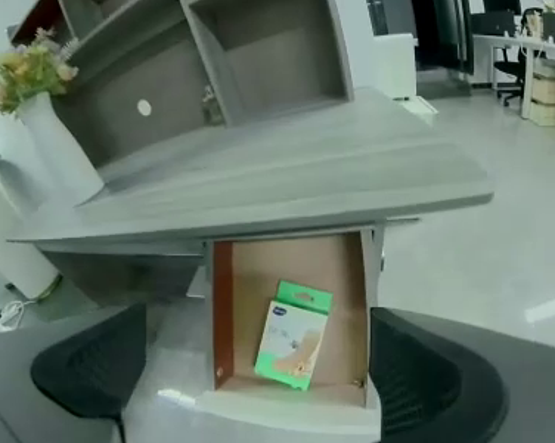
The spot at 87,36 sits 11.7 inches from the camera.
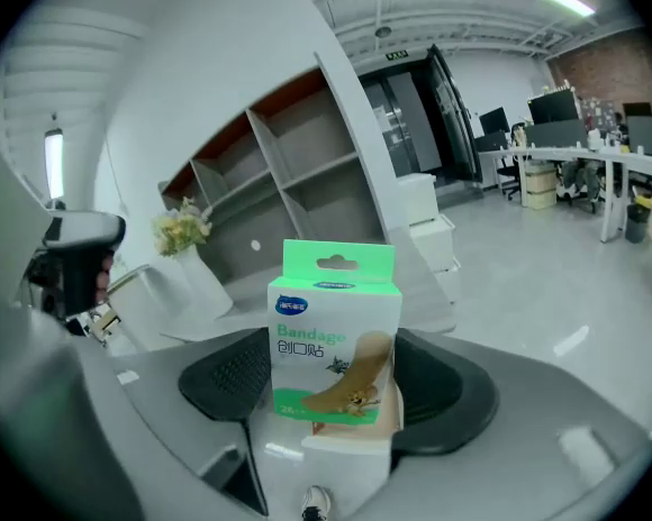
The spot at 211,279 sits 19.0 inches from the camera.
